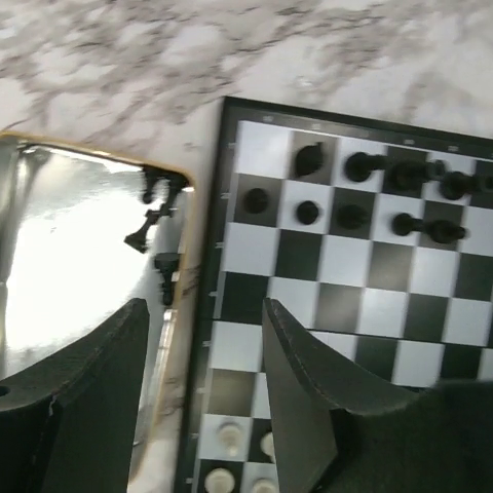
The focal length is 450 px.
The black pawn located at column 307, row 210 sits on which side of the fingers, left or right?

Hmm, right.

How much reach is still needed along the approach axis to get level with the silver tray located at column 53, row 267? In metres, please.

0.099 metres.

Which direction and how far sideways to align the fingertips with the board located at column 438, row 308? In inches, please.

About 6.0 inches right, I think.

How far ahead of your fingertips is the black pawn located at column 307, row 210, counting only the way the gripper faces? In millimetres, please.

122 millimetres ahead.

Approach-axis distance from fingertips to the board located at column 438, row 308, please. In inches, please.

That'd be 3.3 inches.

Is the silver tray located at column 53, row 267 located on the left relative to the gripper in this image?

yes

